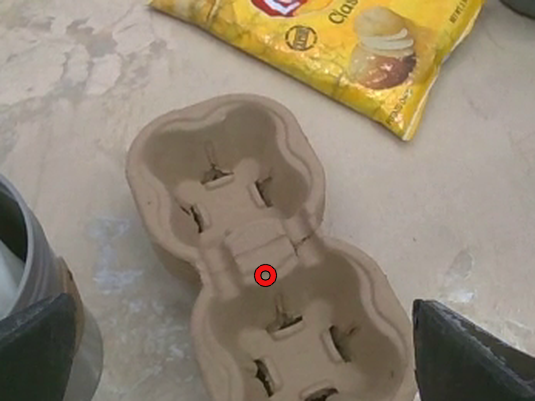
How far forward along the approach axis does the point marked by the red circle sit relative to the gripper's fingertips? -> 108 millimeters in the pointing direction.
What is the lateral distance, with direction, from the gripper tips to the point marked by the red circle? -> 4 millimeters right, approximately.
